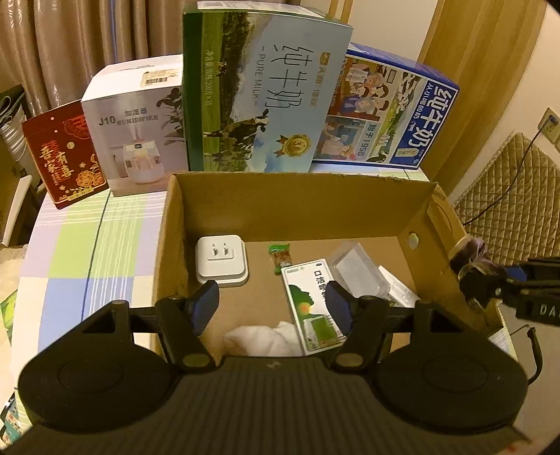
the spot at 349,60 depth from viewpoint (cm):
32.2
more distant: the spot at 187,254 or the spot at 239,73:
spot at 187,254
camera-to-spot at 266,204 distance (cm):
29.6
distance from the spot at 266,204 to the spot at 187,254 (cm):
12.4
distance from the spot at 446,255 to the spot at 384,74 (cm):
29.0
